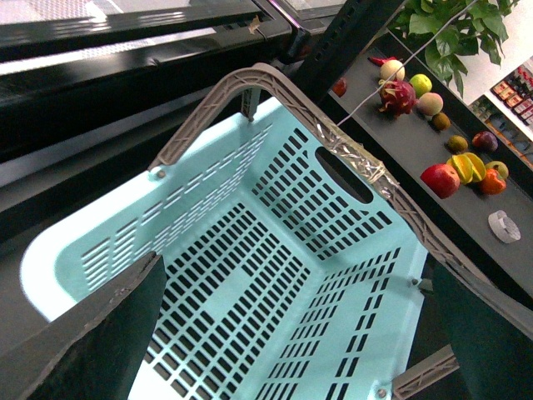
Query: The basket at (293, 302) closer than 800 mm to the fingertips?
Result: Yep.
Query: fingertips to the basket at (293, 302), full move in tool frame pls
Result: Right: 33 mm, down: 324 mm, forward: 294 mm.
